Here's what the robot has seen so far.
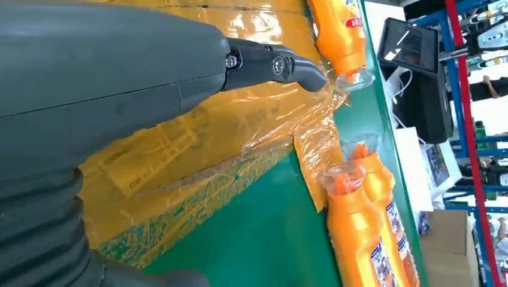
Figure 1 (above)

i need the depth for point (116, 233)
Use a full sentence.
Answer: Point (116, 233) is at a depth of 6.3 inches.
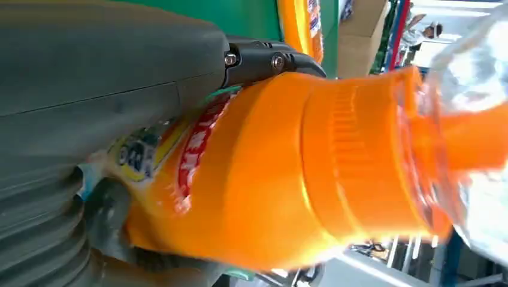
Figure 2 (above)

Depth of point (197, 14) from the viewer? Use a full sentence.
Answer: The range from the camera to point (197, 14) is 11.6 inches.
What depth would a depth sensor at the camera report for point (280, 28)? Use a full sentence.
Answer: Measured from the camera, point (280, 28) is 18.0 inches away.
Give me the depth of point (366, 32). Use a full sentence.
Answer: The distance from the camera to point (366, 32) comes out to 30.7 inches.
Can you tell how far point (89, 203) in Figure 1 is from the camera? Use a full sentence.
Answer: Point (89, 203) in Figure 1 lies at roughly 5.9 inches from the camera.
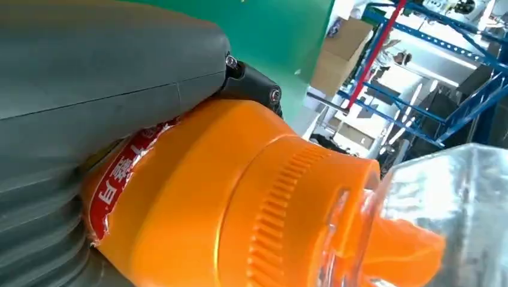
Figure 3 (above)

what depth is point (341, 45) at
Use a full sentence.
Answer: Point (341, 45) lies at roughly 33.7 inches from the camera.
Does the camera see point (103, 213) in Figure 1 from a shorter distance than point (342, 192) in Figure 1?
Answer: Yes
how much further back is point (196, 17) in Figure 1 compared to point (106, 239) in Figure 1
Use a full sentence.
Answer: The depth of point (196, 17) in Figure 1 exceeds that of point (106, 239) in Figure 1 by 2.8 inches.
